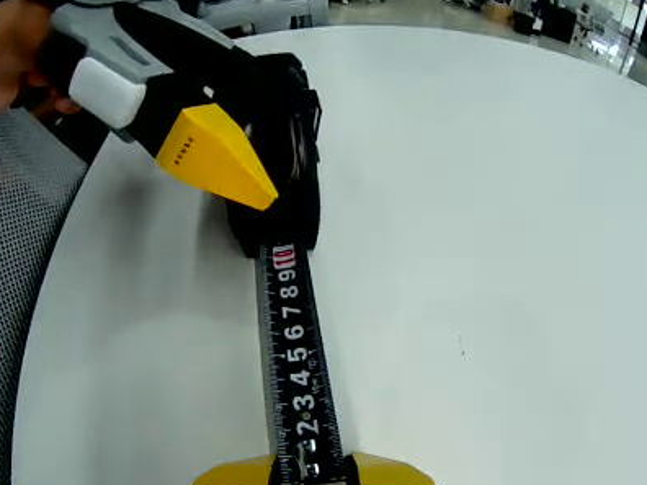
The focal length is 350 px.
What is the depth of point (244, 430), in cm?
13.4
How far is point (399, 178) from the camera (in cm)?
20.4
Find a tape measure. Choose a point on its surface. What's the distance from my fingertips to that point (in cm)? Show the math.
Where the fingertips would meet: at (314, 452), depth ≈ 12.5 cm
Tape measure: at (307, 440), depth ≈ 11.1 cm
Forward = object depth - fingertip depth = 11.1 - 12.5 = -1.4 cm
Right of the fingertips ≈ -0.3 cm
Down from the fingertips ≈ -1.2 cm
Straight-line distance = √(forward² + right² + down²) = √((-1.4)² + (-0.3)² + (-1.2)²) = 1.9 cm
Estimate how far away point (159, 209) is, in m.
0.208
